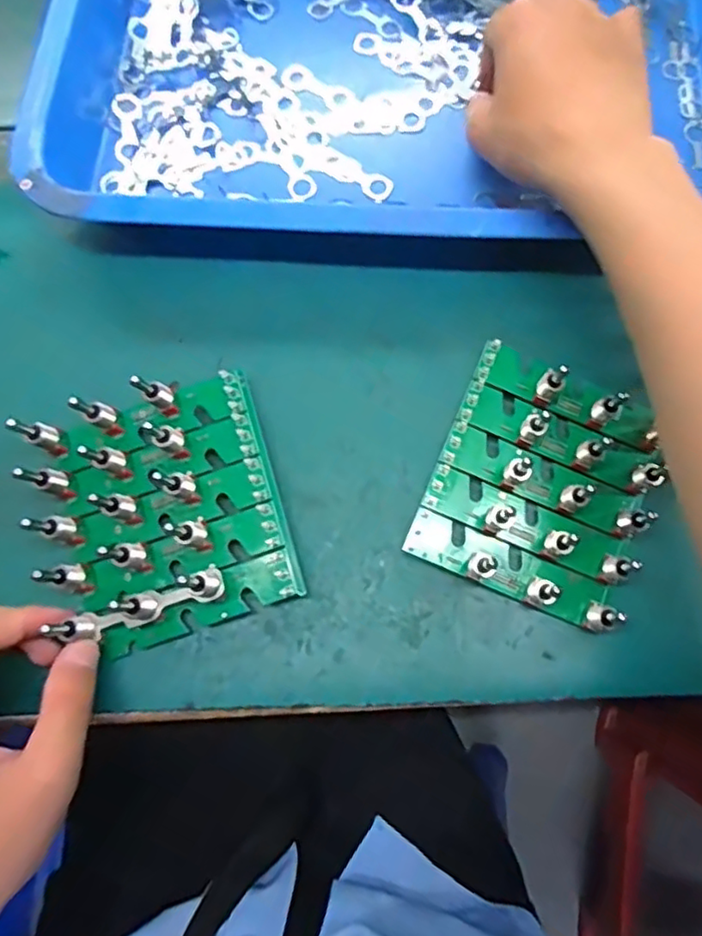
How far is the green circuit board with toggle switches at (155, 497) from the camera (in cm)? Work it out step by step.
Endpoints: (131, 378), (203, 628)
Physical size: about 13.1 cm
Size in pixels = sqrt((203 - 131)^2 + (628 - 378)^2) = 260 px
Focal length: about 620 px
Distance from the camera = focal length * physical size / size in pixels = 620 * 13.1 / 260 = 31.2 cm
